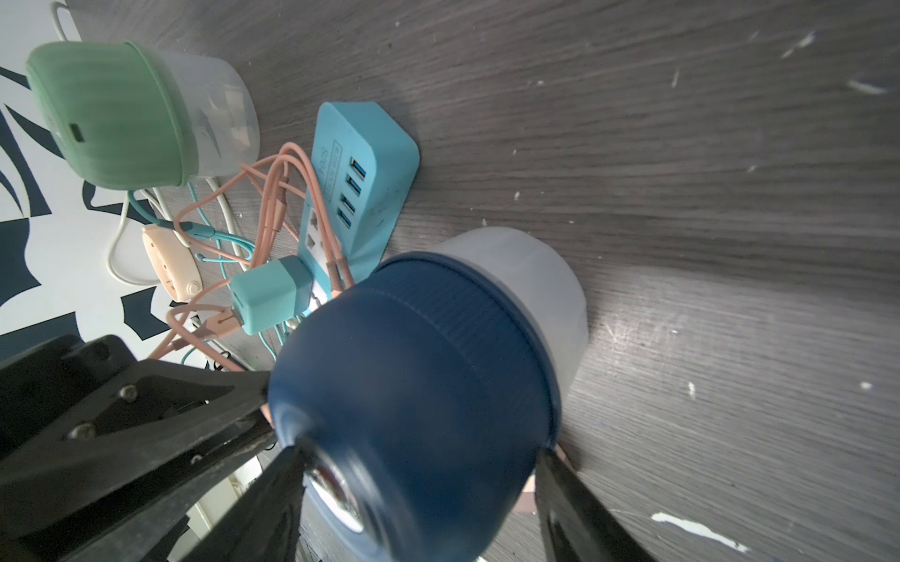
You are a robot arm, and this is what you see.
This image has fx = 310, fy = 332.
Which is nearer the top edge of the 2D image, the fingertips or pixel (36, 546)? The fingertips.
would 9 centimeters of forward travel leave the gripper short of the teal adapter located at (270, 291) Yes.
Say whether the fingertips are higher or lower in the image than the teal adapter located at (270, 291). Lower.
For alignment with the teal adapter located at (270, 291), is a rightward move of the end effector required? No.
